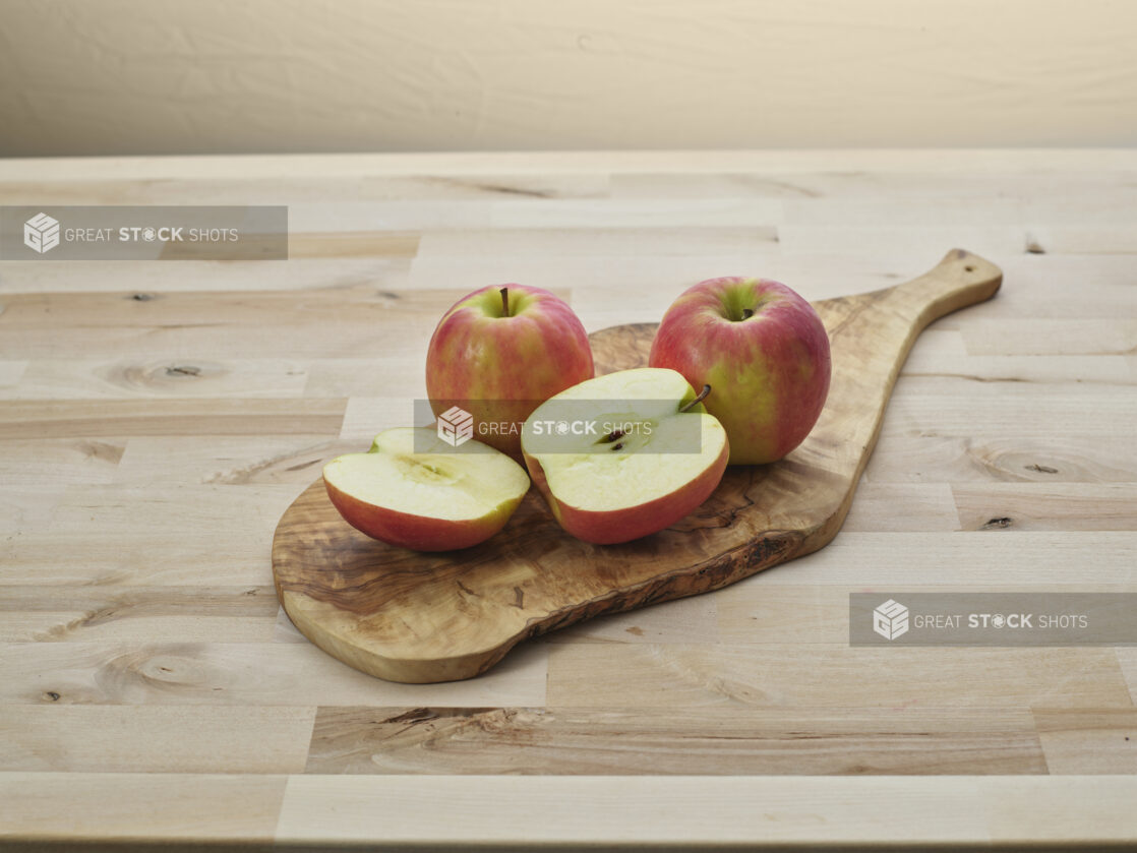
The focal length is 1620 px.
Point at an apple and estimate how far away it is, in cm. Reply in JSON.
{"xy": [424, 490], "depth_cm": 61.3}
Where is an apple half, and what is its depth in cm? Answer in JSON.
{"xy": [630, 459], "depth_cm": 61.8}
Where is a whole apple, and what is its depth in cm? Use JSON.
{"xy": [751, 361], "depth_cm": 63.6}
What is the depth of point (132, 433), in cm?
71.1
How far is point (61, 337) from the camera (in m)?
0.781
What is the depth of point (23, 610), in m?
0.619
